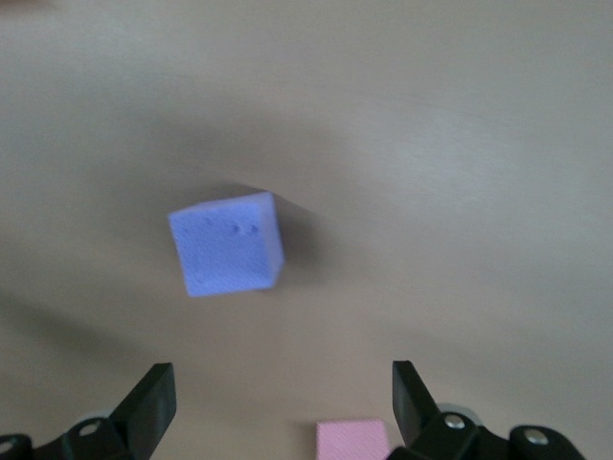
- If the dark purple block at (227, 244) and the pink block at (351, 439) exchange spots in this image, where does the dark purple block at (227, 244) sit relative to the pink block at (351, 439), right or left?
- right
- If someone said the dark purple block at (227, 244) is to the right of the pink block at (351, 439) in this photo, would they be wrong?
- yes
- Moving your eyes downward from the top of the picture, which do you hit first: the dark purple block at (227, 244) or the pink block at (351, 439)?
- the dark purple block
